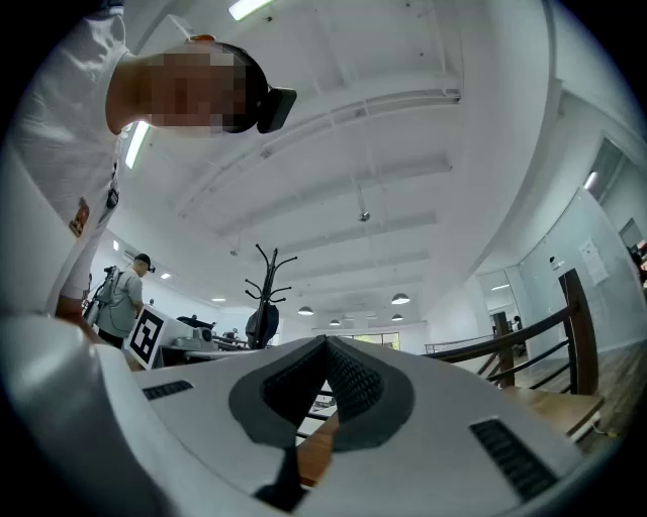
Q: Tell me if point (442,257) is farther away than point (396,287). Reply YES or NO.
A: NO
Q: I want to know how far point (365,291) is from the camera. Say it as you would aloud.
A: six hundred fifty-six centimetres
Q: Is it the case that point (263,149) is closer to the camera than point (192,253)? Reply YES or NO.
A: YES
